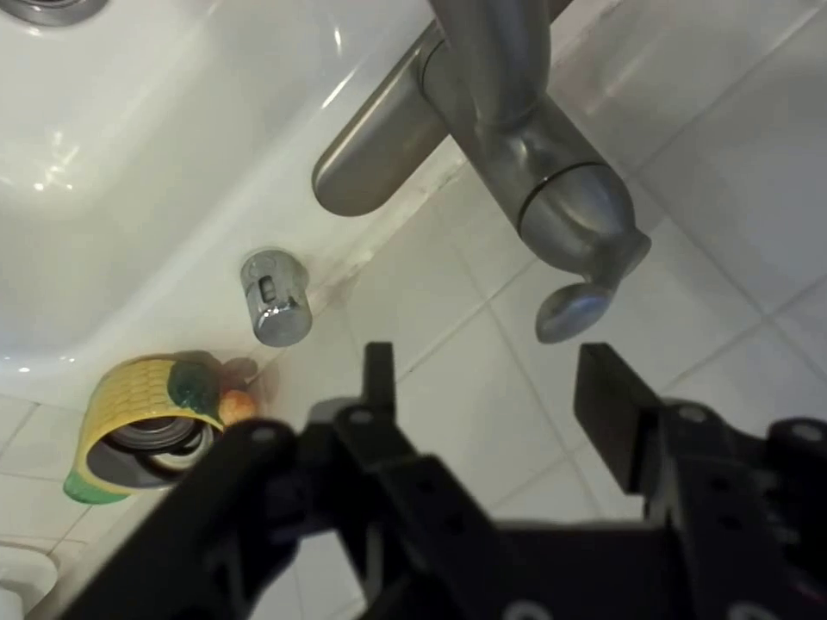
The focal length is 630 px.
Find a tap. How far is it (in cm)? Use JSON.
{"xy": [512, 163], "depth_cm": 29.6}
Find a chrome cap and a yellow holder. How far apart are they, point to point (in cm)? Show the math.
Chrome cap: pixel (278, 299), depth ~ 44.0 cm
Yellow holder: pixel (133, 414), depth ~ 46.9 cm
Gap across the image ~ 14.1 cm
Depth gap = 46.9 - 44.0 = 2.9 cm
Distance = sqrt(gap across the image**2 + depth gap**2) = sqrt(14.1**2 + 2.9**2) = 14.4 cm
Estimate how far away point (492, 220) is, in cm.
42.5
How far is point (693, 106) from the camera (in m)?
0.334
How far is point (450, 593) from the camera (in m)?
0.073
